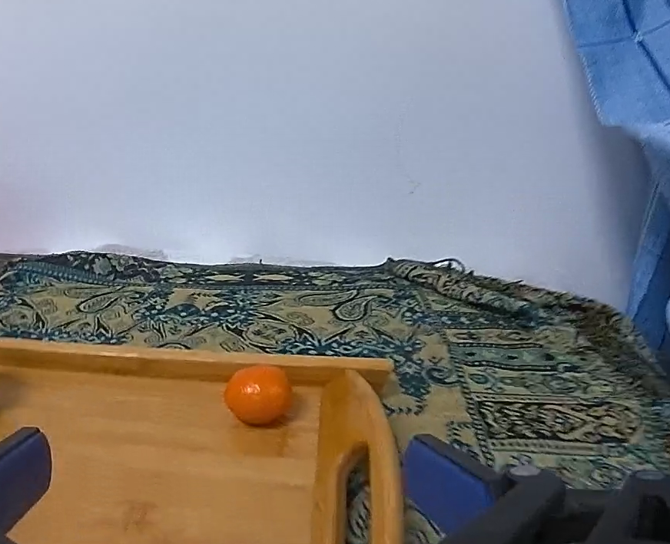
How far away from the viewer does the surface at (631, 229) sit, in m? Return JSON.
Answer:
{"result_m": 0.659}
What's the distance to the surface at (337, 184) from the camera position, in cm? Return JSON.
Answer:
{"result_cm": 65.4}
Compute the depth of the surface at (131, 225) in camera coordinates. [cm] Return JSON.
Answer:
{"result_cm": 67.8}
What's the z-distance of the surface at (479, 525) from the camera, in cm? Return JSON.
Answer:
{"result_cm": 7.6}
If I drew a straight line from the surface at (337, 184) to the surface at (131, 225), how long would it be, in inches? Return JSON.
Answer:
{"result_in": 10.2}
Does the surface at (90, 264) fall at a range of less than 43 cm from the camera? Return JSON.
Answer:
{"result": false}
